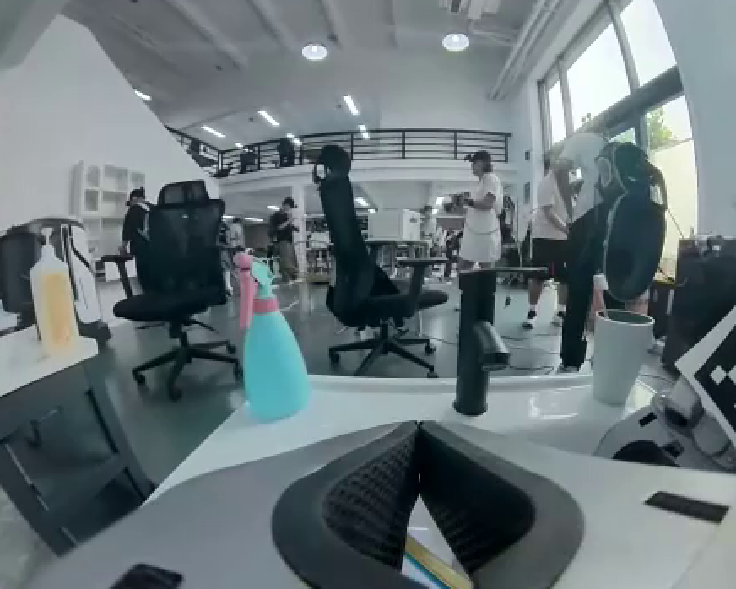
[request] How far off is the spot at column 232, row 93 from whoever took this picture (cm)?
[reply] It's roughly 583 centimeters from the lens.
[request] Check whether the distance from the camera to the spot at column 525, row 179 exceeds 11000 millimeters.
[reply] no
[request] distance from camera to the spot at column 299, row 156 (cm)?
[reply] About 646 centimeters from the camera.
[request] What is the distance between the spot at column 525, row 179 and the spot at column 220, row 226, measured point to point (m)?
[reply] 5.89 meters or so.
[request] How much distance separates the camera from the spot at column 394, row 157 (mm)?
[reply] About 5919 millimeters from the camera.
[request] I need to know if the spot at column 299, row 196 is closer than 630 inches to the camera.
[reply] yes
